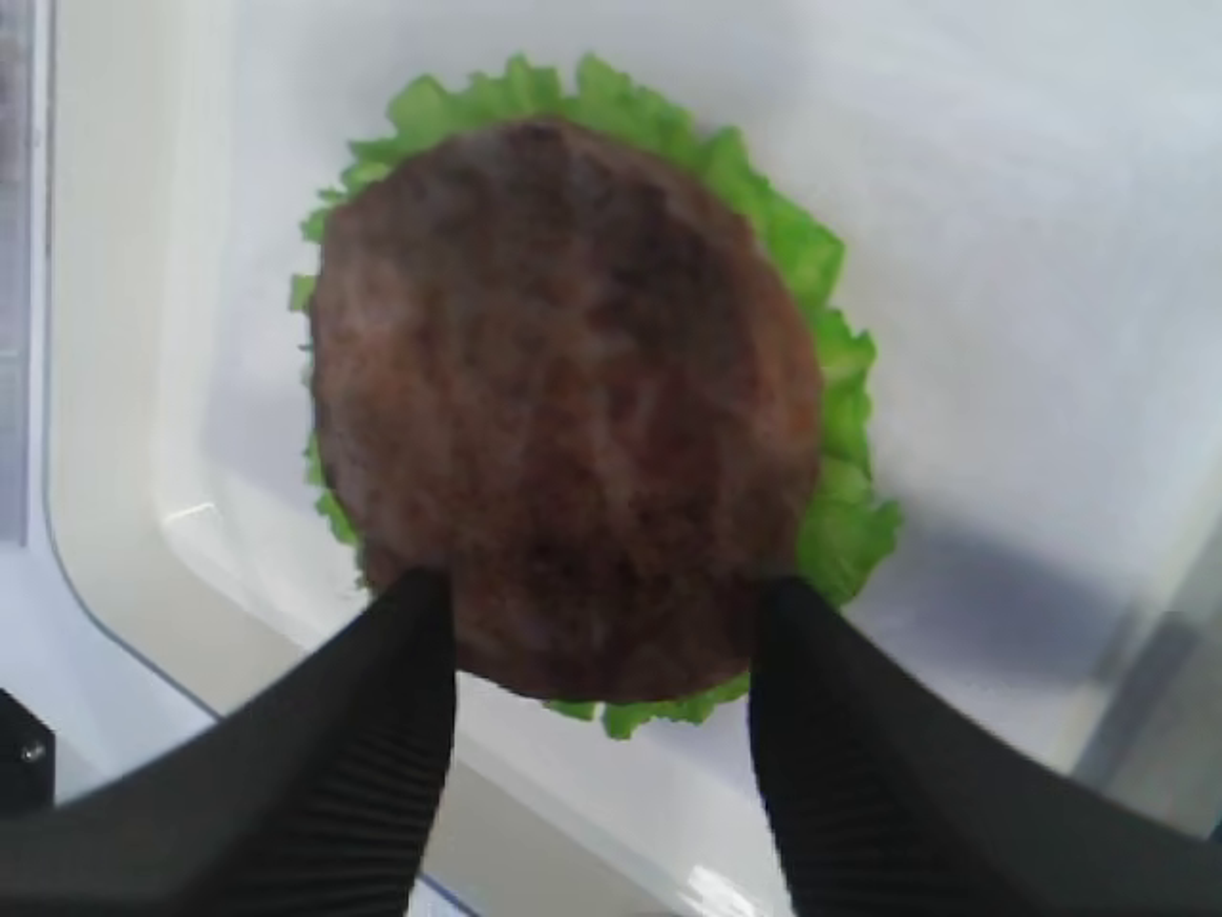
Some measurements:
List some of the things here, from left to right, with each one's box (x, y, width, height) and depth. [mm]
1. white plastic tray: [52, 0, 1170, 915]; 135 mm
2. green lettuce leaf: [302, 55, 599, 684]; 143 mm

